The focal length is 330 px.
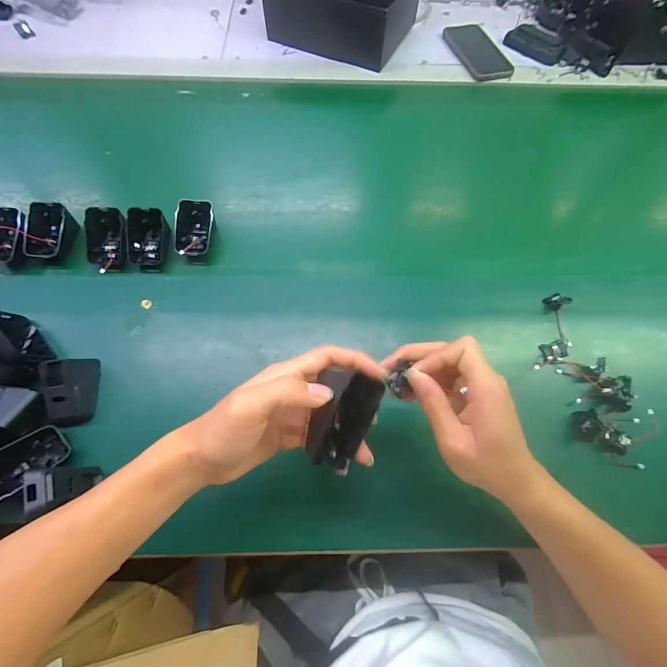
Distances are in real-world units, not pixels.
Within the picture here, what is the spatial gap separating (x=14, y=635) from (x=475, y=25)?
3.284ft

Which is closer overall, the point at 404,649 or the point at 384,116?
the point at 404,649

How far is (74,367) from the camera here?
347 mm

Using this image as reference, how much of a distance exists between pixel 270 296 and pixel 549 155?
73.1cm

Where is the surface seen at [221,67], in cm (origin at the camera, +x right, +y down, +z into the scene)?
(-19.8, -47.1, 58.9)

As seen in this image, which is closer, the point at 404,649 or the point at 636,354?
the point at 404,649

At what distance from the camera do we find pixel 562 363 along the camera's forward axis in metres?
0.383

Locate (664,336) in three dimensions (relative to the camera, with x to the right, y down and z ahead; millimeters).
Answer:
(405, 4, 406)

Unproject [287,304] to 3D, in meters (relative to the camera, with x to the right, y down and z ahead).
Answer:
(-0.057, -0.036, 0.412)

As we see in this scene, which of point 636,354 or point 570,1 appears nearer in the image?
point 636,354

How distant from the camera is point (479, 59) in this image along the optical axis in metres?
0.602

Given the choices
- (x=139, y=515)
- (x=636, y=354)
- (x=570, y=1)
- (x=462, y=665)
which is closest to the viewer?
(x=139, y=515)

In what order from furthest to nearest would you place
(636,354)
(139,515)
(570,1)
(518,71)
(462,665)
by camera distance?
(570,1) > (518,71) > (636,354) > (462,665) > (139,515)

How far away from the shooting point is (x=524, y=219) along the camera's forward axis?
82.6cm

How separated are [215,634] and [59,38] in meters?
0.942

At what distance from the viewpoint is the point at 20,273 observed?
1.398 feet

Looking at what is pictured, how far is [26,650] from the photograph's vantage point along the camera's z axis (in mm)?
175

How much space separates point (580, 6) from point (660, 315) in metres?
0.678

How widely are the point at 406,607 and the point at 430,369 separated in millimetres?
316

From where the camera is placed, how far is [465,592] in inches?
16.11

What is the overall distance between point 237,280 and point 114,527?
0.968 ft

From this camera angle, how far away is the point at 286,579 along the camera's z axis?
437 millimetres

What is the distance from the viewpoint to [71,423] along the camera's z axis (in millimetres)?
348
